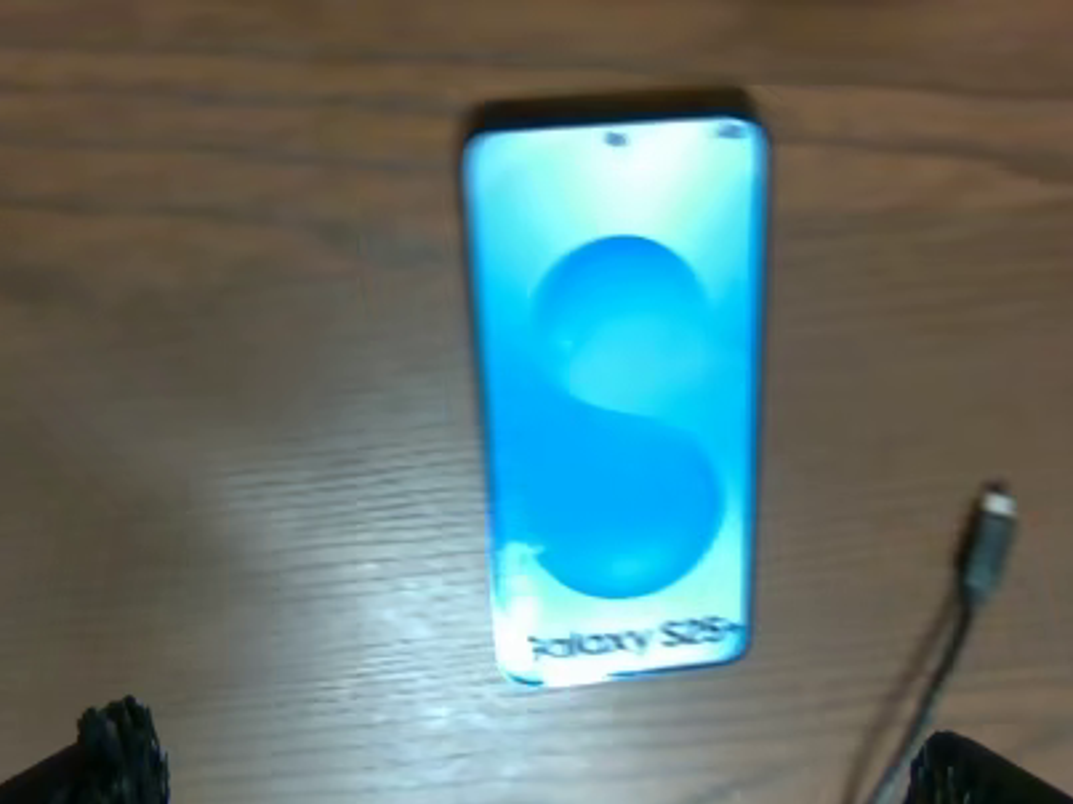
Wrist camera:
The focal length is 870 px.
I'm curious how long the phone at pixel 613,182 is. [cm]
That's around 15.9cm.
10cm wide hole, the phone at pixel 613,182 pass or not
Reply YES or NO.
YES
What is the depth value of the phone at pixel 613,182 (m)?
Approximately 0.207m.
